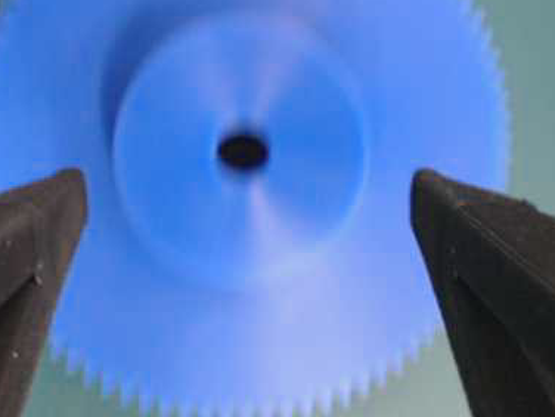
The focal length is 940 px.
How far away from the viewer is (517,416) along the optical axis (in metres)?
0.129

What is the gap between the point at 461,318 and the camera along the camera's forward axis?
0.142 meters

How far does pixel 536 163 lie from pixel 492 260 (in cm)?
9.7

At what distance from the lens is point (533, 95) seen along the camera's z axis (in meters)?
0.214

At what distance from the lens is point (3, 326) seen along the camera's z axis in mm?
140

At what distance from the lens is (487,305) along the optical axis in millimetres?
128

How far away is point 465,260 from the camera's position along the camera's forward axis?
0.137 m

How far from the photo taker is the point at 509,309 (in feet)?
0.390

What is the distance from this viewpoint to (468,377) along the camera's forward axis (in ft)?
0.456

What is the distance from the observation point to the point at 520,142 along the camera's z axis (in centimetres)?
21.5

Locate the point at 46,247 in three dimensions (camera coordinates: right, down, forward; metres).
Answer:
(-0.036, 0.006, 0.146)

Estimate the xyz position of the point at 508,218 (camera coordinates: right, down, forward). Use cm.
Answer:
(3.2, 0.1, 13.1)

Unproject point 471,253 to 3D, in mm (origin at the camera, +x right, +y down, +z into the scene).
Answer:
(27, 6, 133)

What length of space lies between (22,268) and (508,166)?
0.119m
